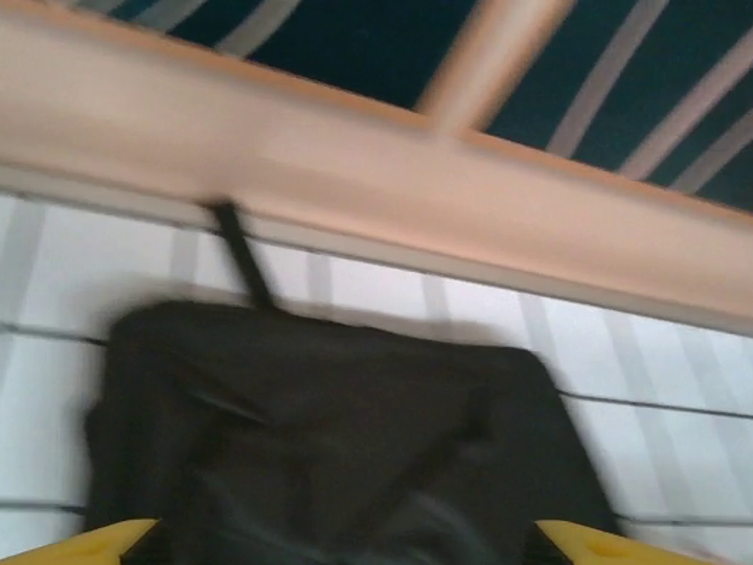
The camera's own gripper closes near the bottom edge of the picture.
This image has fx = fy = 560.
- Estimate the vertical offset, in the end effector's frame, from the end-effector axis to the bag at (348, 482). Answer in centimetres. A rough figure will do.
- Down: 12 centimetres.
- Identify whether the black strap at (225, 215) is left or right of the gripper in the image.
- Left.
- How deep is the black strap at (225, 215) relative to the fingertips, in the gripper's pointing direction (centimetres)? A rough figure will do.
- 35 centimetres.
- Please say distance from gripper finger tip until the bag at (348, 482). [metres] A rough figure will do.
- 0.20 metres.
